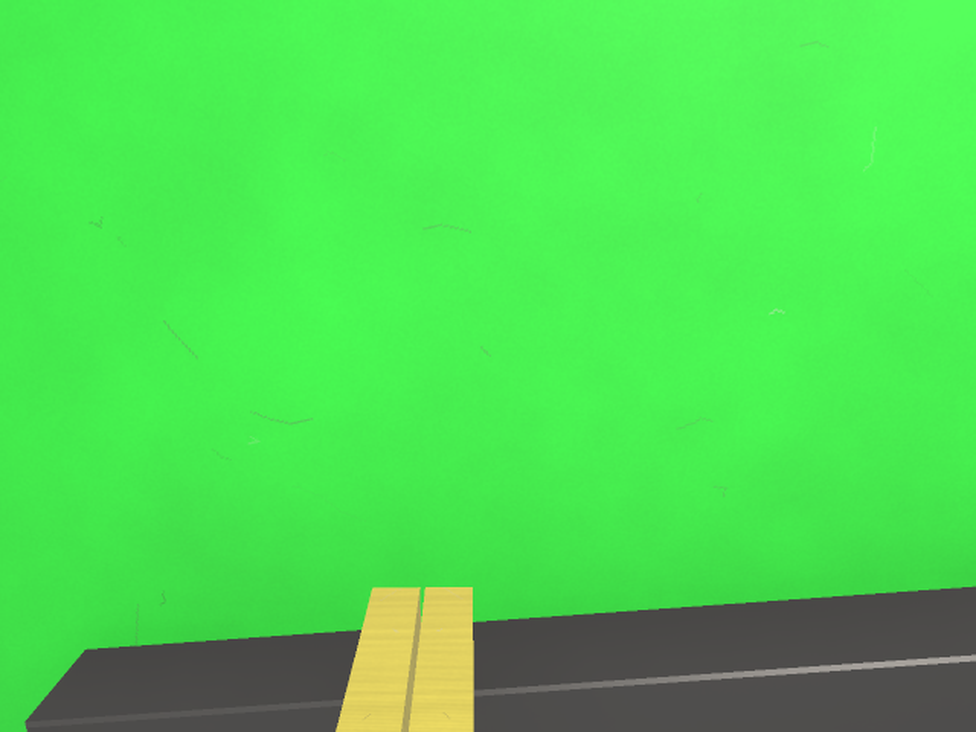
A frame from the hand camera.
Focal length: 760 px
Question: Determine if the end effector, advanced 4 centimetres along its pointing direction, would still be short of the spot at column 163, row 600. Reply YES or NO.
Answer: NO.

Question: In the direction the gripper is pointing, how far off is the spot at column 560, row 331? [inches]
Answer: 0.8

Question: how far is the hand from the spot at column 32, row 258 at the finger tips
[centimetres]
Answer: 11.1

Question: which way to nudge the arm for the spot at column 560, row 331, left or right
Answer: right

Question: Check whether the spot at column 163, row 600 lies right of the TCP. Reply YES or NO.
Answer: NO.

